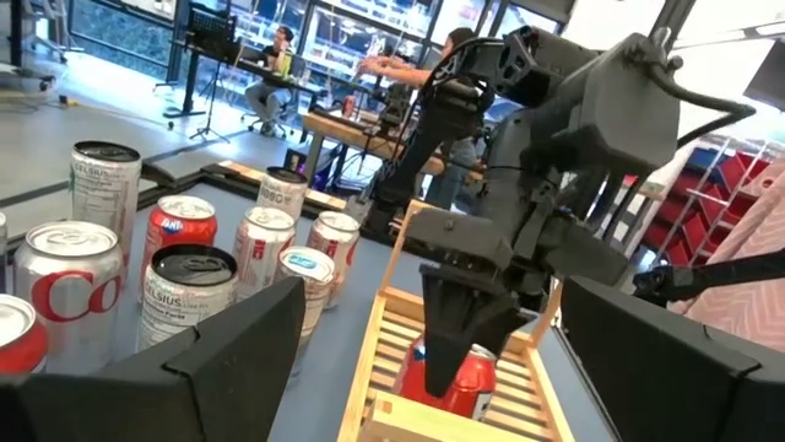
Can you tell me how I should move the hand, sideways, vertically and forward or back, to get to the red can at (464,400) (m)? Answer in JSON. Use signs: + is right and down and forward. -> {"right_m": 0.036, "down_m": 0.150, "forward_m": 0.117}
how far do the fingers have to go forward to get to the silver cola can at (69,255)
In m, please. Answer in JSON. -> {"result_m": 0.163}
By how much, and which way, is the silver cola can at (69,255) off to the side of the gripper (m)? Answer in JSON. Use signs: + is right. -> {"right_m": -0.249}
